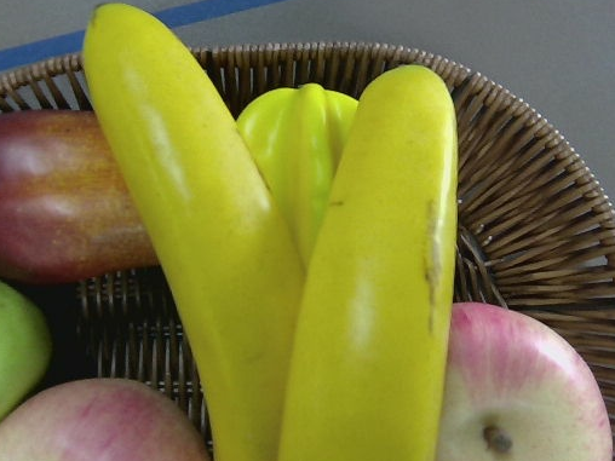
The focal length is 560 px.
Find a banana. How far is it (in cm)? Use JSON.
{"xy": [363, 399], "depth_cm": 10.7}
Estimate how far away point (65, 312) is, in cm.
24.6
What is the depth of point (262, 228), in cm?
15.0
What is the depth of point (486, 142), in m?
0.245
